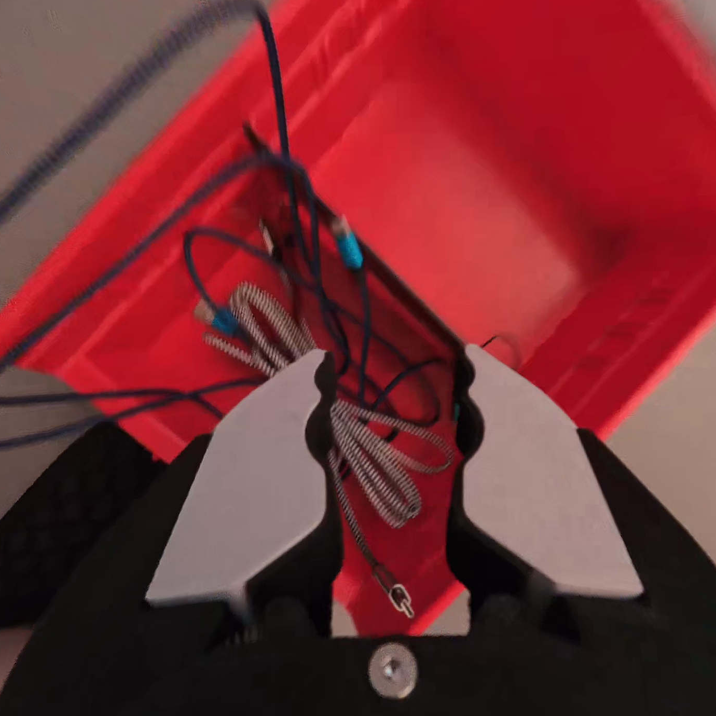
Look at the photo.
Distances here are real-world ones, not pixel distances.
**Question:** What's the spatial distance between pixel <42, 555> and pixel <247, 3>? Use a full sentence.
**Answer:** From pixel <42, 555> to pixel <247, 3> it is 0.301 meters.

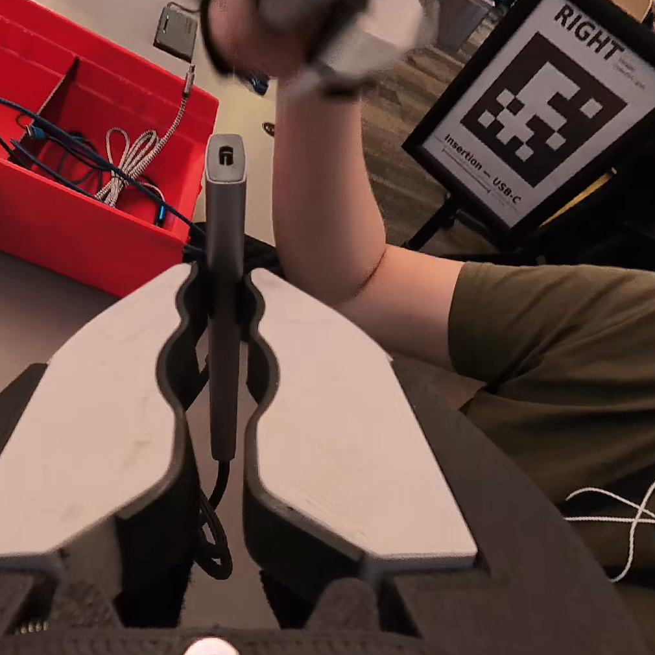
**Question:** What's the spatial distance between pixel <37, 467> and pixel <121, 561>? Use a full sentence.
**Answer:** From pixel <37, 467> to pixel <121, 561> it is 0.018 meters.

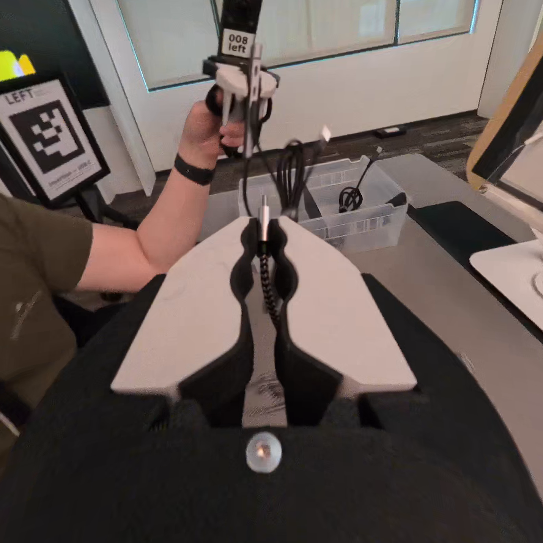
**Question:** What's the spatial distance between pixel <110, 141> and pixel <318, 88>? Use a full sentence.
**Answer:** From pixel <110, 141> to pixel <318, 88> it is 1.899 meters.

